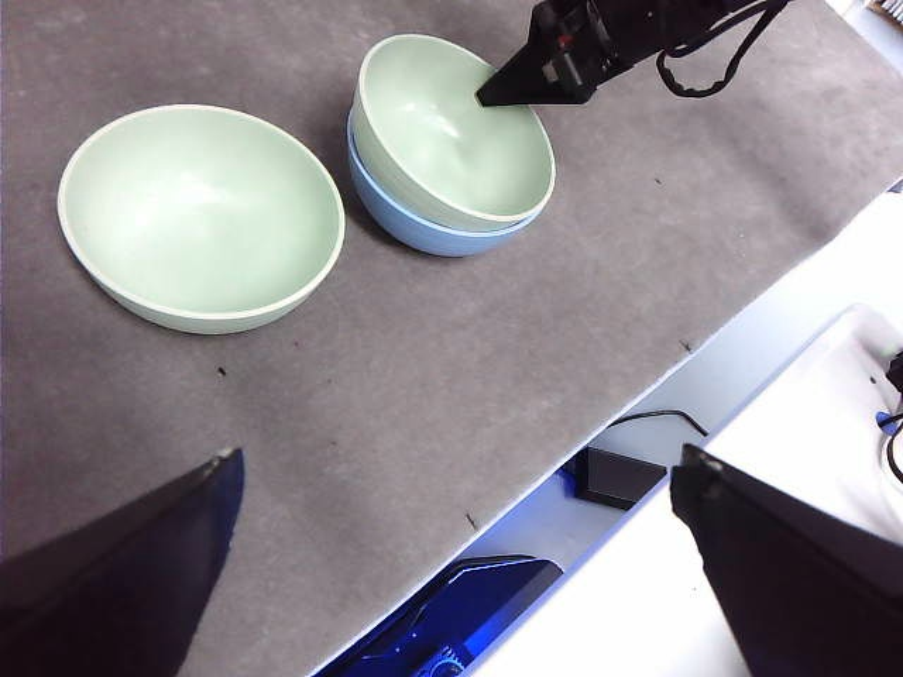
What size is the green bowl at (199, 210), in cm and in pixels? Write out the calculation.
Physical size ≈ 13.8 cm
Opposite edges: (110, 124), (294, 308)
Size in pixels = √((294 - 110)² + (308 - 124)²) = 260 px
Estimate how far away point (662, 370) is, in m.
0.46
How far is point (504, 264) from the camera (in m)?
0.46
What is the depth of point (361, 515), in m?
0.34
